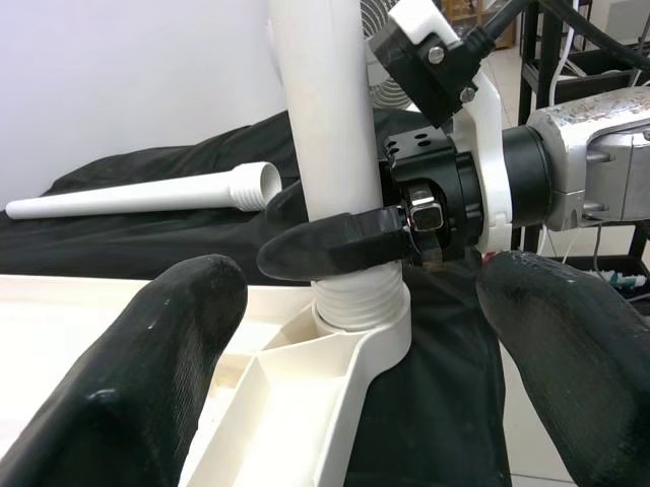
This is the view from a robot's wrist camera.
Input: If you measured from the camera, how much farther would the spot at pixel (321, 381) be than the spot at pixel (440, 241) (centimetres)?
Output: 3.3 centimeters
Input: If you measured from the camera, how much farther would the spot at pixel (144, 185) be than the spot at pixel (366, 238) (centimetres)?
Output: 29.8 centimeters
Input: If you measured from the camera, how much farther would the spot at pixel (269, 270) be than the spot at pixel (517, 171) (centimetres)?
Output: 3.0 centimeters
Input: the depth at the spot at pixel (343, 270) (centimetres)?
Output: 19.4 centimeters
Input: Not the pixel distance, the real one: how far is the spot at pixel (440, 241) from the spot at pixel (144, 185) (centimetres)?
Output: 40.0 centimeters
